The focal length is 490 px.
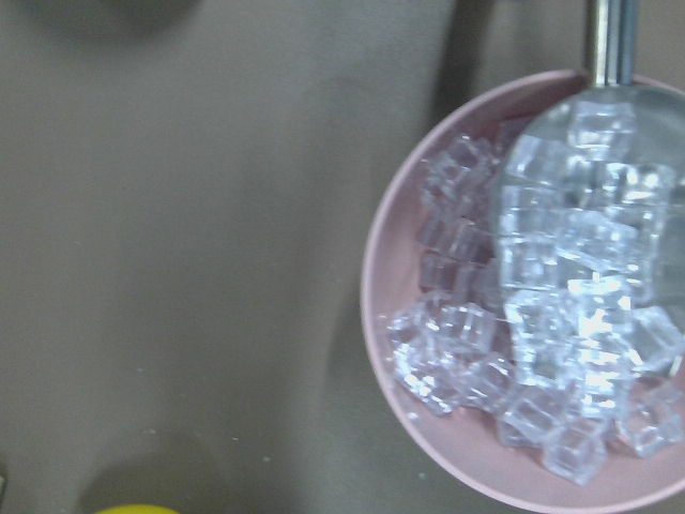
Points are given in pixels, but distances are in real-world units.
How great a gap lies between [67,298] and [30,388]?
0.201 feet

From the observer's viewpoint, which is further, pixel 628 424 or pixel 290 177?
pixel 290 177

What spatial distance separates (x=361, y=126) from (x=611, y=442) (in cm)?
22.9

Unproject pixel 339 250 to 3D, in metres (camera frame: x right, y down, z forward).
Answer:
(-0.003, -0.003, 0.317)

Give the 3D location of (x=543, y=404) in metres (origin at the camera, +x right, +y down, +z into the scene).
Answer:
(0.099, 0.074, 0.247)

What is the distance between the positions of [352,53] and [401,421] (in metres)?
0.23

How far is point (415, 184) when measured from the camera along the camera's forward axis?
258mm

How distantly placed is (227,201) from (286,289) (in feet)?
0.22

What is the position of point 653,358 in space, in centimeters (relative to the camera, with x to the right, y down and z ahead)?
(14.6, 4.9, 23.3)

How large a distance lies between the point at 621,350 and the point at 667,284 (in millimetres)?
40

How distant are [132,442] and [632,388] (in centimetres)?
29.3

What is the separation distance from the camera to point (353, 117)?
1.040 ft

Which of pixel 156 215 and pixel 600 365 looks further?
pixel 156 215

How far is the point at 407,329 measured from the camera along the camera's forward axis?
26.1cm

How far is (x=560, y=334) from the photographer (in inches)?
9.26

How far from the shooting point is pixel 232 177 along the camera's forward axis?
315 mm

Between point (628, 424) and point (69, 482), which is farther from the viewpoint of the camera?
point (69, 482)

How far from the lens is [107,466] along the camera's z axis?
0.31 metres

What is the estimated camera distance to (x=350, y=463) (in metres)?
0.32

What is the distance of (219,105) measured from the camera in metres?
0.31

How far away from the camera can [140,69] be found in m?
0.31
